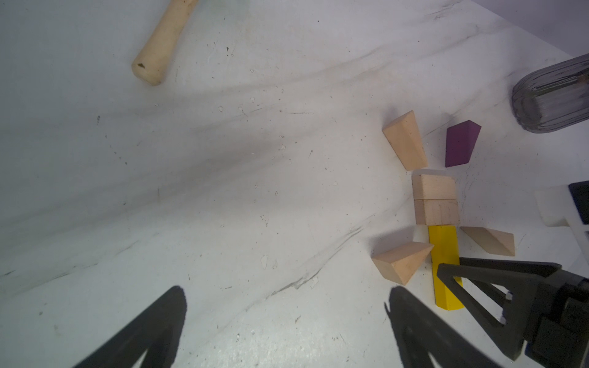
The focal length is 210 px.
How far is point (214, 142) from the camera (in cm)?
19.5
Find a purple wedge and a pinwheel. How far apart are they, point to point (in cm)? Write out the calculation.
Purple wedge: pixel (462, 143), depth ≈ 27.7 cm
Pinwheel: pixel (436, 204), depth ≈ 25.6 cm
Gap in the image plane ≈ 9.0 cm
Depth gap = 27.7 - 25.6 = 2.1 cm
Straight-line distance = sqrt(gap in the image plane^2 + depth gap^2) = sqrt(9.0^2 + 2.1^2) = 9.2 cm
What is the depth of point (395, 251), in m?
0.23
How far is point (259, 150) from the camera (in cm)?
20.7
